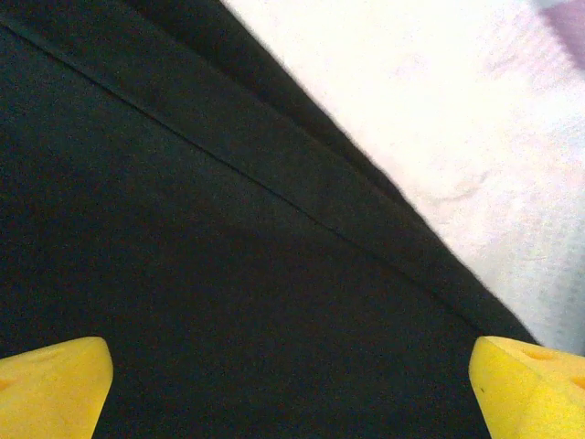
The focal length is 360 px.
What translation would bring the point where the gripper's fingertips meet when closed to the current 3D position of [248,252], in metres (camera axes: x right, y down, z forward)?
(-0.018, -0.021, 0.062)

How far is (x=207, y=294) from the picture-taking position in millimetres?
149

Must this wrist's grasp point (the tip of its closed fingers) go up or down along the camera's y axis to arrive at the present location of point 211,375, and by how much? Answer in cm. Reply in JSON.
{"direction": "down", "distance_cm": 3.3}

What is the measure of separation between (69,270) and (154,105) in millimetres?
64

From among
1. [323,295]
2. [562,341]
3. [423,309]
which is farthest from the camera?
[562,341]

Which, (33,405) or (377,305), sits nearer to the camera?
(33,405)

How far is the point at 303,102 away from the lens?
0.159 metres

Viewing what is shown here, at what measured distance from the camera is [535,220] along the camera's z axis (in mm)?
295

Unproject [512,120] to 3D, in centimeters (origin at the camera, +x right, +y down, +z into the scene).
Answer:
(15.9, -7.1, 25.0)

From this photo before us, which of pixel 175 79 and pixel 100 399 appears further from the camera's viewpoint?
pixel 175 79

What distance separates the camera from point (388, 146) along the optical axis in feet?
0.629

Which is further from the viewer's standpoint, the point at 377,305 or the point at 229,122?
the point at 377,305

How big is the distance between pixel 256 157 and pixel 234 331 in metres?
0.077

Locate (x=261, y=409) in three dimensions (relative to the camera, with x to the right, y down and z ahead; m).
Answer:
(-0.013, 0.093, 0.176)

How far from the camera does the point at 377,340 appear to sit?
0.212 m

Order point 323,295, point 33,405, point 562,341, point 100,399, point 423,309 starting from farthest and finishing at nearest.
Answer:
point 562,341, point 423,309, point 323,295, point 100,399, point 33,405

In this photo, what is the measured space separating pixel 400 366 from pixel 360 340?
0.147 feet

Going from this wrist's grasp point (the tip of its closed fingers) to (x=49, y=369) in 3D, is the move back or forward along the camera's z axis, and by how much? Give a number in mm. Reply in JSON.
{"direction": "back", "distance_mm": 21}

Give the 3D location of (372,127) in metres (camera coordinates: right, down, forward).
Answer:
(0.044, -0.048, 0.184)

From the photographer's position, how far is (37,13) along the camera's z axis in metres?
0.105

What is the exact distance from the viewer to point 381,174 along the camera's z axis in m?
0.193

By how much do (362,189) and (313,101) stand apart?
51 mm

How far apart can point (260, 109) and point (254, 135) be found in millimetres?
11

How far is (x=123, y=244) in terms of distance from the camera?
12.9 centimetres

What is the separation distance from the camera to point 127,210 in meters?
0.127

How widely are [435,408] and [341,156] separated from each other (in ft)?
0.629

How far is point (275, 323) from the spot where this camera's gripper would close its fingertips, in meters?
0.079
